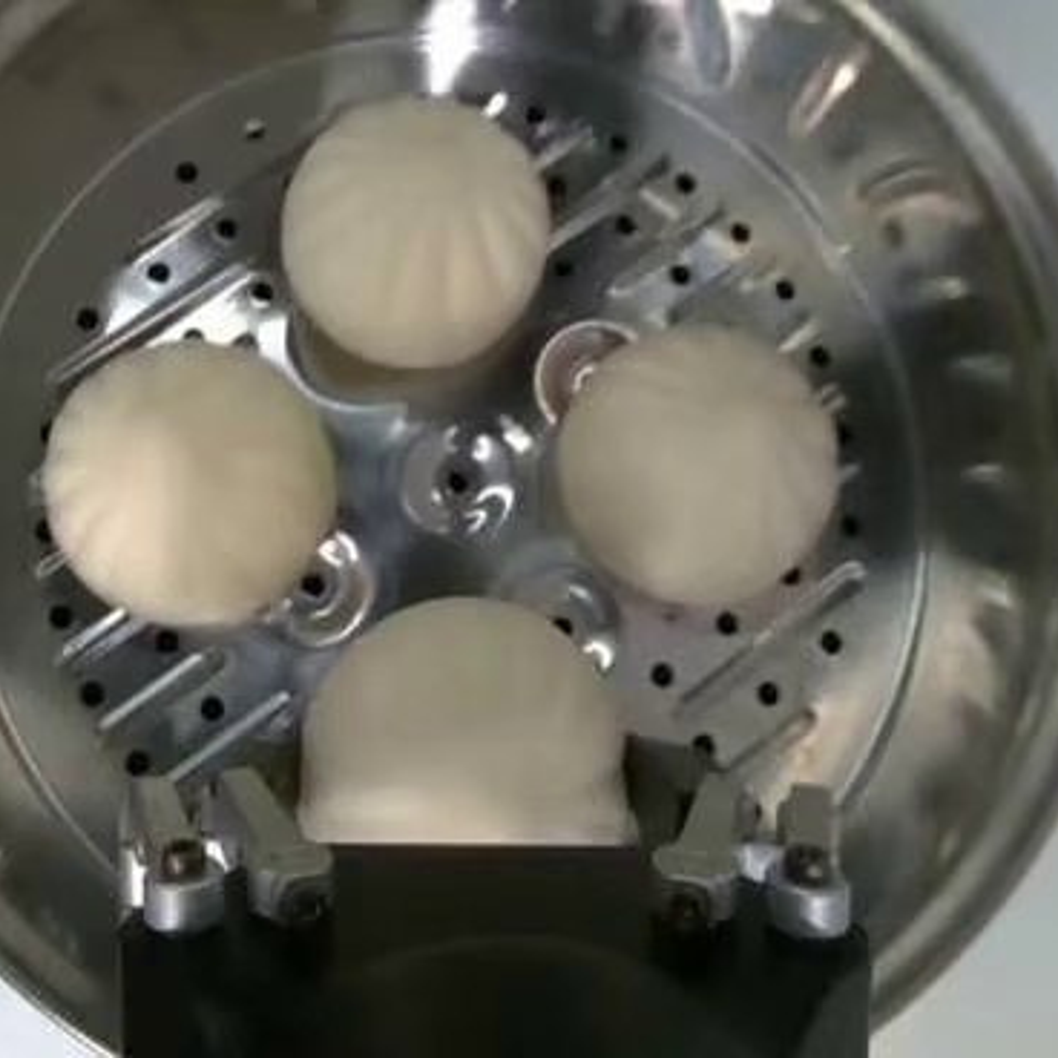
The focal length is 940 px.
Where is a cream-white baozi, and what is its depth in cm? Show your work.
Position in the image: (188, 461)
Endpoints: (48, 456), (333, 513)
Size in pixels = sqrt((333 - 48)**2 + (513 - 456)**2) = 291 px
Physical size ~ 7.5 cm
Depth = focal length * physical size / size in pixels = 940 * 7.5 / 291 = 24.2 cm
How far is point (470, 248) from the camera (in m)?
0.247
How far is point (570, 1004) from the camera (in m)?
0.128
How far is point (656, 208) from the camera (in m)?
0.286
